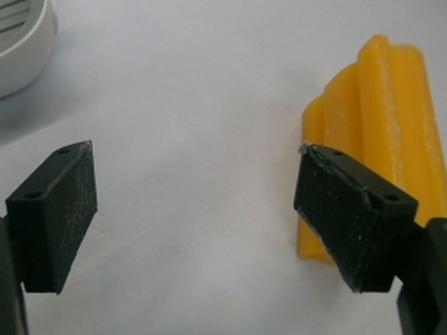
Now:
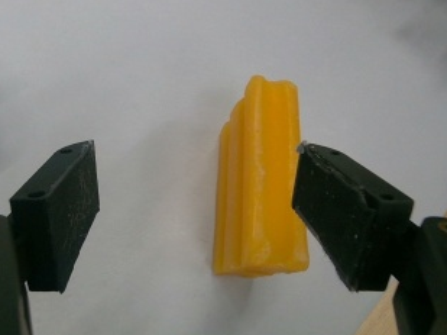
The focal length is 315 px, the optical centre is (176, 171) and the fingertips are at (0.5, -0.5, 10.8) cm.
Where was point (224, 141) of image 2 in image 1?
[315, 116]
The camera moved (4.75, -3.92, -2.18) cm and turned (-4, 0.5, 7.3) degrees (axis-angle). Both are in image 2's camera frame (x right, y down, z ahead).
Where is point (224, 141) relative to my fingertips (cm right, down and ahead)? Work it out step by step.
Match in image 1: (315, 116)
Lens distortion: small
Corrected for the turn = (315, 116) rotated by (4, -0.5, -7.3) degrees = (304, 76)
Parallax in x = 304 - 224 = 80 px
Pixels from centre = 304 - 176 = 128 px
Depth = (focal length * move right - pixels from centre * move ahead) / parallax = (315 * 4.75 - 128 * (-2.18)) / 80 = (1496.25 - (-279.04)) / 80 = 1775.29 / 80 = 22.2 cm
Right of the camera = (x - centre x) * depth / focal length = (224 - 176) * 22.2 / 315 = 3.4 cm
Down from the camera = (y - centre y) * depth / focal length = (141 - 171) * 22.2 / 315 = -2.1 cm
From the fingertips = (right, down, depth) - fingertips = (3.4, -2.1, 22.2) - (0.5, -0.5, 10.8) = (2.9, -1.6, 11.4) cm
Would the fingertips close on that exact spot? no
